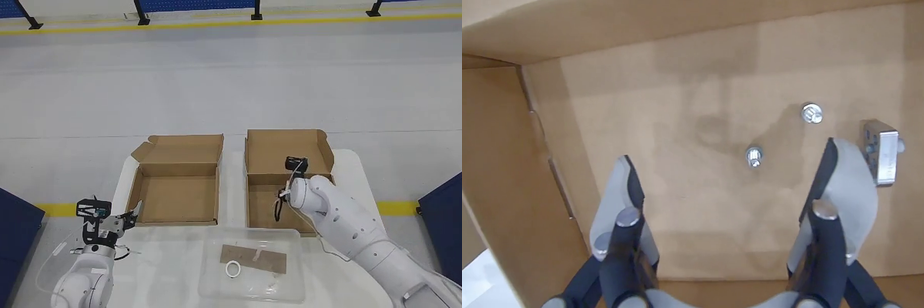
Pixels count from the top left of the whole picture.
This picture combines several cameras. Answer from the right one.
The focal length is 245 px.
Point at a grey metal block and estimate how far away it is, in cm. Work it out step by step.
Position in the image: (881, 153)
Endpoints: (880, 121), (884, 186)
Size in the image = sqrt((884 - 880)^2 + (186 - 121)^2) = 65 px
Physical size: about 3.9 cm
Distance from the camera = focal length * physical size / size in the image = 245 * 3.9 / 65 = 14.7 cm
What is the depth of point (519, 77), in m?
0.165
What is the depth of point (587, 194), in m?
0.194
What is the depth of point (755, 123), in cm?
16.4
